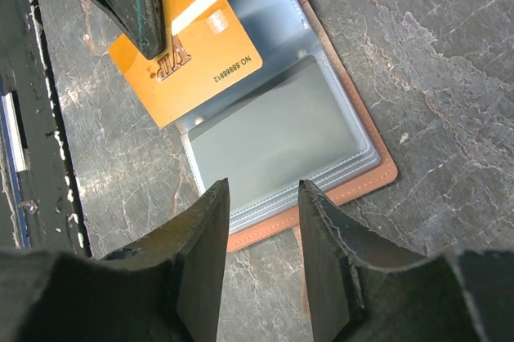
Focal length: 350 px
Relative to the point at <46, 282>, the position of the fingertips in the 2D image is higher.
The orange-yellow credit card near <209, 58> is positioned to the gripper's left.
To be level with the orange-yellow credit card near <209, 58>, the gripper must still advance 6.1 centimetres.
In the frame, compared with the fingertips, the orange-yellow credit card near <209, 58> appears higher.
